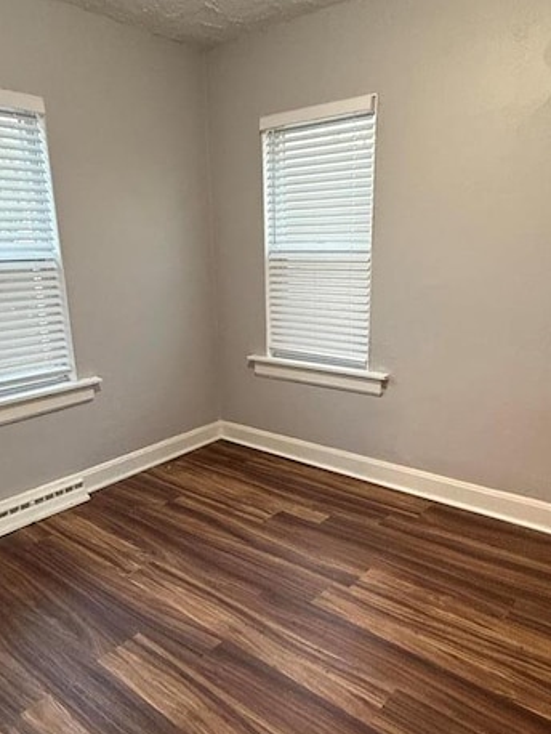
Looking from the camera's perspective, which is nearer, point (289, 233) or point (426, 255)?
point (426, 255)

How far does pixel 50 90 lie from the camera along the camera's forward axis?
2615 mm

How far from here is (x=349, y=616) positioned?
1896mm

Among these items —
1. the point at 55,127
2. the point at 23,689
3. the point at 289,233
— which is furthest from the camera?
the point at 289,233

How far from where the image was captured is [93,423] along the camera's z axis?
2.97 metres

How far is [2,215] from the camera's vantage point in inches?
98.2

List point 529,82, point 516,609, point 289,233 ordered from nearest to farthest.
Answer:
1. point 516,609
2. point 529,82
3. point 289,233

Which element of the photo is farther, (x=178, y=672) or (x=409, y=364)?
(x=409, y=364)

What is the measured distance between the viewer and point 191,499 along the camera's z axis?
2.84 m

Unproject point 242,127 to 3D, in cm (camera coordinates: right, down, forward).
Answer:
(-20, -141, 321)

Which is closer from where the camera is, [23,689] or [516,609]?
[23,689]

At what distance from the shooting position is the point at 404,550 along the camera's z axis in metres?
2.31

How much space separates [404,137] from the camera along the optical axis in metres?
2.60

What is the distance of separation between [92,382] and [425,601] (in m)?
2.04

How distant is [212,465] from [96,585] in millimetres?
1250

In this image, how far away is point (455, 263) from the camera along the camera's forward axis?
2550 mm

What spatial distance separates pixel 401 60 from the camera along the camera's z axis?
2.55 m

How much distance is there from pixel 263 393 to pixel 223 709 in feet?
6.98

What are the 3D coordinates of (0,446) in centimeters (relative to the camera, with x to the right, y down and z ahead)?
(-138, 41, 258)

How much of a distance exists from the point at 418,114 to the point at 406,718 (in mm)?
2467

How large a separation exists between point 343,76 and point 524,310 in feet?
4.85

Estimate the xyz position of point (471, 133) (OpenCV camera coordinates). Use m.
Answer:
(0.87, -1.02, 2.41)

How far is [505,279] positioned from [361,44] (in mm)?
1347
